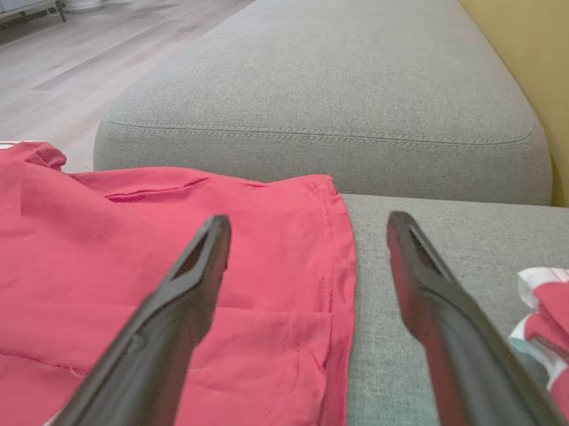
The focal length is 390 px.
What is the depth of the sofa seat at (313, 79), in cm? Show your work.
Real size ~ 47.2 cm
Endpoints: (156, 69), (521, 94)
Size in pixels = sqrt((521 - 156)**2 + (94 - 69)**2) = 366 px
Distance = focal length * real size / size in pixels = 390 * 47.2 / 366 = 50.3 cm
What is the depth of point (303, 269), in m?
0.196
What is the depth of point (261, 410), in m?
0.125
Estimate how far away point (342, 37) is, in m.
0.591
